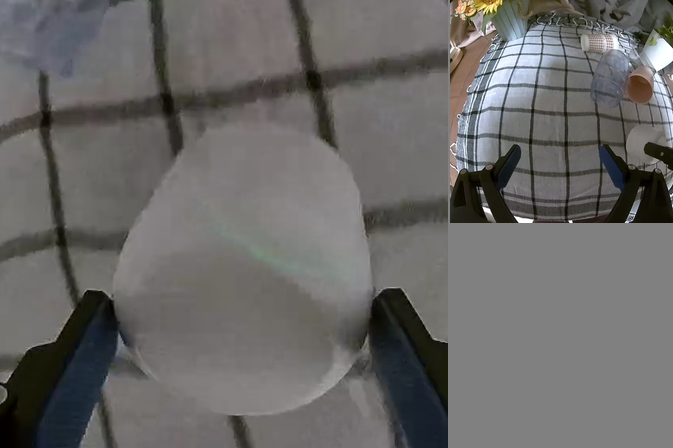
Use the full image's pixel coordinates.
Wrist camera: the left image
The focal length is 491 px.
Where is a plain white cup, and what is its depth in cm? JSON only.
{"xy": [244, 285], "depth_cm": 10.2}
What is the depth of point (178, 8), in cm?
19.1
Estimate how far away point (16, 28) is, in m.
0.15
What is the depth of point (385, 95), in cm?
17.0
